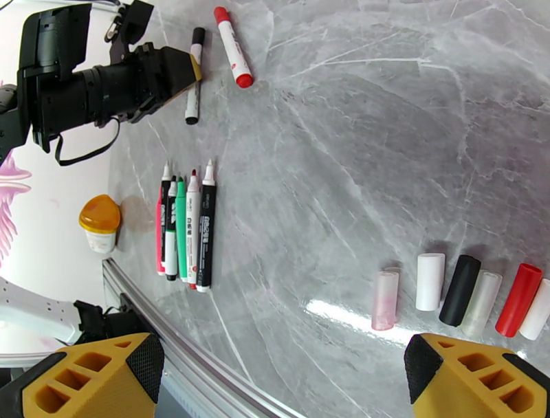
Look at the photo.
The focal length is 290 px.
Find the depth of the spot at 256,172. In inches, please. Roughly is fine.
around 10 inches
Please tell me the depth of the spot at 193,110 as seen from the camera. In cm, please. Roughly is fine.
around 31 centimeters
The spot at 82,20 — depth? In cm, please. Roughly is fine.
around 15 centimeters
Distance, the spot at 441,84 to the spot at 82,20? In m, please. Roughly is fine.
around 0.27 meters
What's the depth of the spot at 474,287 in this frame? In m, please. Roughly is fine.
around 0.13 meters
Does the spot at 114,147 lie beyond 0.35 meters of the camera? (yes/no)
yes
